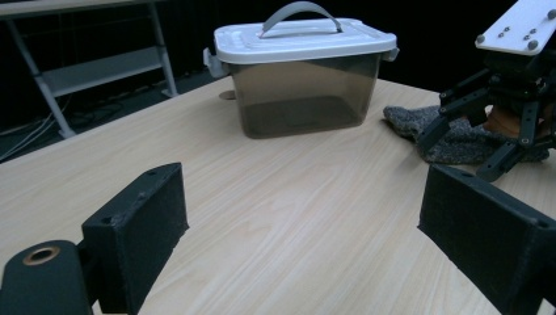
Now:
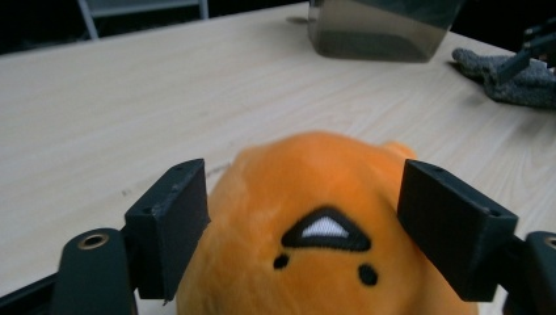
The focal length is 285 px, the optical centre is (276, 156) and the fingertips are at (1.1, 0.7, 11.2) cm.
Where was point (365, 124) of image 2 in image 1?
[285, 226]
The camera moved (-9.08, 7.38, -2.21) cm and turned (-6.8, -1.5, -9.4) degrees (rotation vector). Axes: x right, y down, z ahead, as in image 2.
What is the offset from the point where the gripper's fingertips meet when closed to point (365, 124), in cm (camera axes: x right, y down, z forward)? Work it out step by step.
In image 1: (285, 226)
Lens distortion: small
Without the rotation = (285, 226) rotated by (6.8, 1.5, 9.4) degrees = (284, 192)
Disparity in x = 284 - 365 = -81 px
Pixels from centre = 284 - 276 = 8 px
Depth = (focal length · move right - pixels from centre · move ahead) / disparity = (285 · (-9.08) - 8 · (-2.21)) / (-81) = (-2587.8 - (-17.68)) / (-81) = -2570.12 / (-81) = 31.7 cm
Right of the camera = (x - centre x) · depth / focal length = (365 - 276) · 31.7 / 285 = 9.9 cm
Down from the camera = (y - centre y) · depth / focal length = (124 - 156) · 31.7 / 285 = -3.6 cm
Offset = (right, down, depth) - fingertips = (9.9, -3.6, 31.7) - (1.1, 0.7, 11.2) = (8.8, -4.3, 20.5) cm
Between the fingers? no
